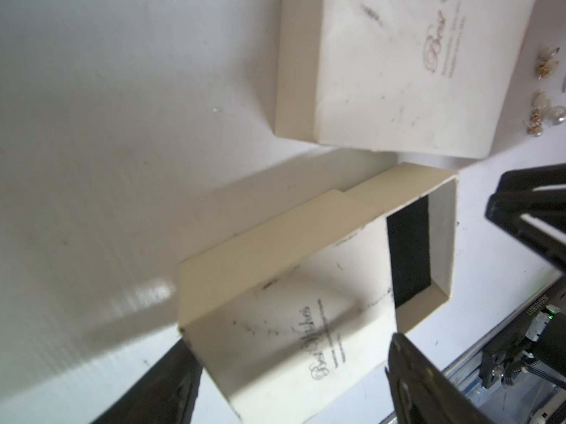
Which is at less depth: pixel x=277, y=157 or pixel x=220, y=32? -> Pixel x=220, y=32
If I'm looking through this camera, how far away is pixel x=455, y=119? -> 0.087 m
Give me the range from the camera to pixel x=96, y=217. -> 0.083 m
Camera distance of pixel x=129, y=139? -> 0.079 m
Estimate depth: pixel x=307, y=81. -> 0.069 m
